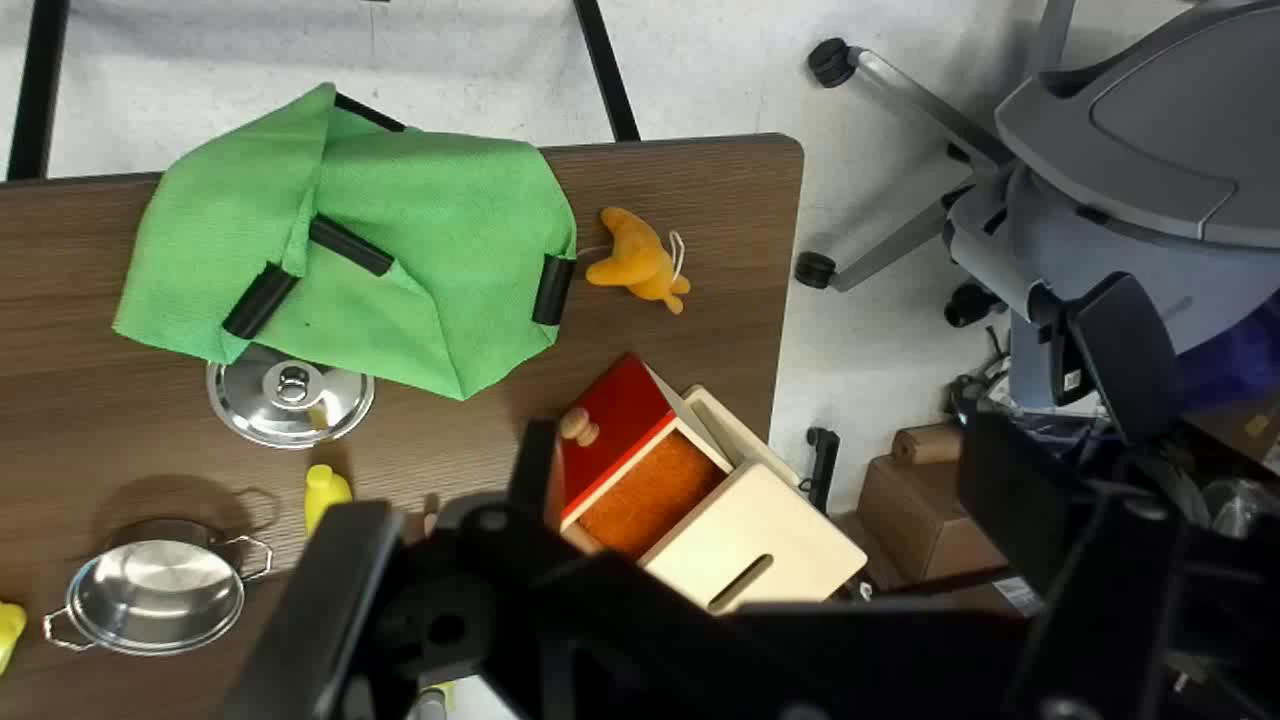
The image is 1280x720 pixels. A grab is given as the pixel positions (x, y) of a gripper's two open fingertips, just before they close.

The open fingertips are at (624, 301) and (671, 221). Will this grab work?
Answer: Yes

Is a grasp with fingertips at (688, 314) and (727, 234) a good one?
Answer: No

